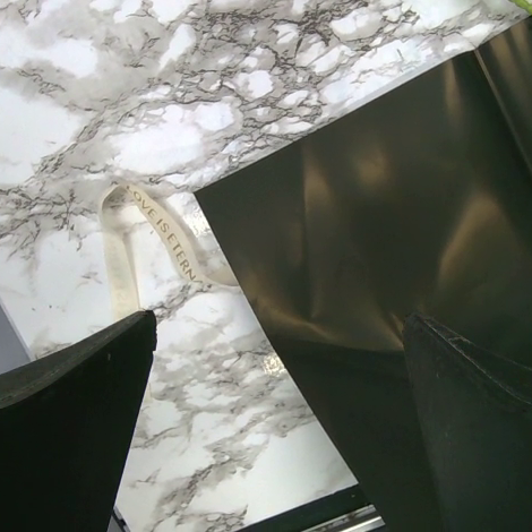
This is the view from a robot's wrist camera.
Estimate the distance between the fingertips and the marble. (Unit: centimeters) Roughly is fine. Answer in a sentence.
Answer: The gap is 33 centimeters.
